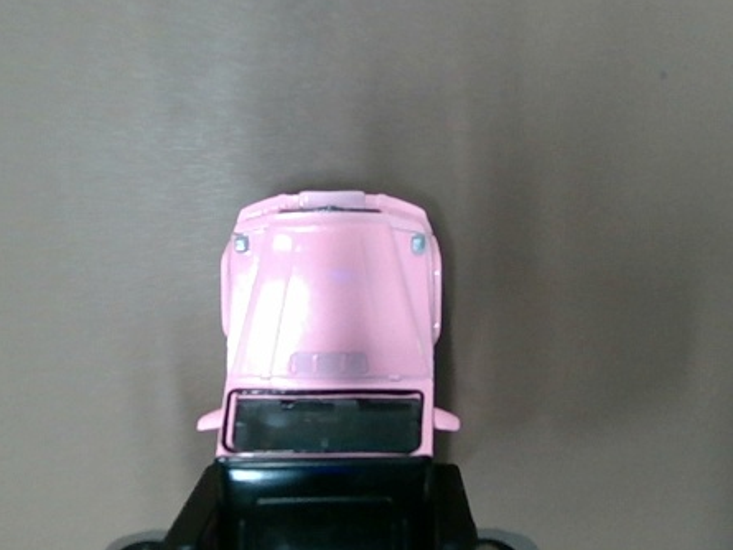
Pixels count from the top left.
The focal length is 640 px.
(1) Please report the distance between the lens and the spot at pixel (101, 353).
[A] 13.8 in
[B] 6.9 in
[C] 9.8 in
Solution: [B] 6.9 in
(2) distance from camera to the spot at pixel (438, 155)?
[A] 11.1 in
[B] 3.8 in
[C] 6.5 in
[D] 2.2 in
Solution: [C] 6.5 in
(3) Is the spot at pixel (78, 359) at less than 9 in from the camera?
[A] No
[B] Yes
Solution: [B] Yes
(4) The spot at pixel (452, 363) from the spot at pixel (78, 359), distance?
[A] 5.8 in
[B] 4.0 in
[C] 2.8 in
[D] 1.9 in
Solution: [B] 4.0 in
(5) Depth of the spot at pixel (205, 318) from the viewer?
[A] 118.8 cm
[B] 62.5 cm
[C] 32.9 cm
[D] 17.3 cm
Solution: [D] 17.3 cm
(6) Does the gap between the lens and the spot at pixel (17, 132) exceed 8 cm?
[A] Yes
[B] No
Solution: [A] Yes
